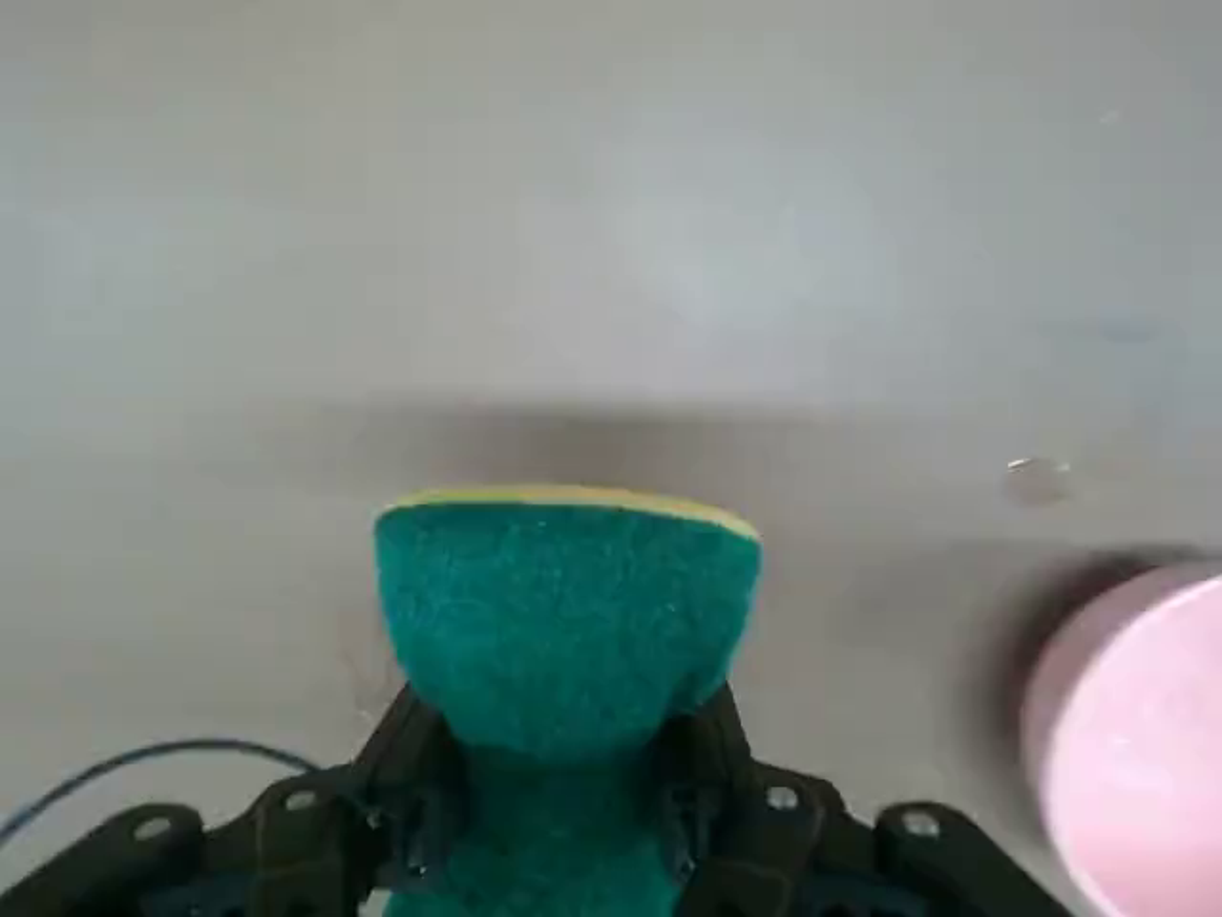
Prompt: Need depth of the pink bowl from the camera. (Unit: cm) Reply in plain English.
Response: It's 26.7 cm away.

